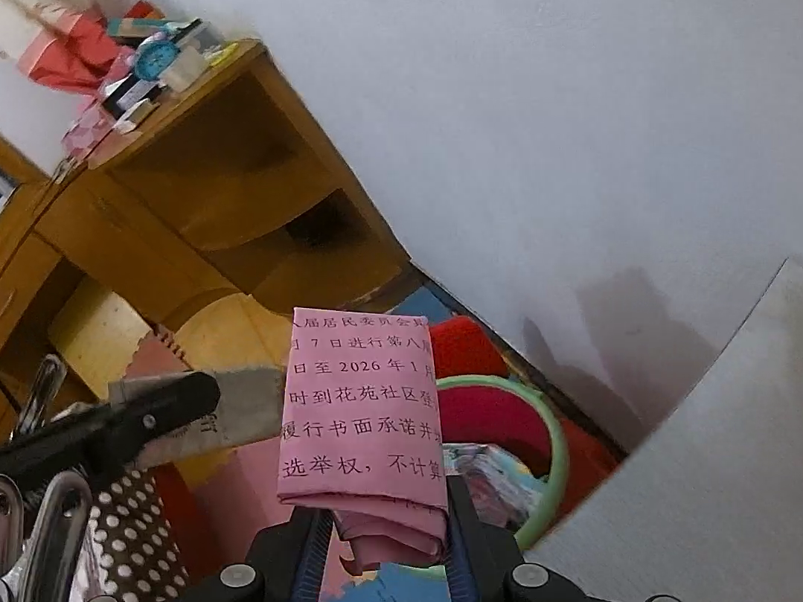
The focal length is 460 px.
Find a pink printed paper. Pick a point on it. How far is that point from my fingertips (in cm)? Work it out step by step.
Where the fingertips would meet: at (390, 496), depth ~ 12.9 cm
Pink printed paper: at (359, 437), depth ~ 11.1 cm
Ahead = object depth - fingertip depth = 11.1 - 12.9 = -1.8 cm
Right of the fingertips ~ -0.8 cm
Down from the fingertips ~ -2.0 cm
Straight-line distance = sqrt(ahead**2 + right**2 + down**2) = sqrt((-1.8)**2 + (-0.8)**2 + (-2.0)**2) = 2.8 cm
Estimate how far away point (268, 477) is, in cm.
121.5
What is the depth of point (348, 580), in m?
0.980
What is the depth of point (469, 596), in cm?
8.1
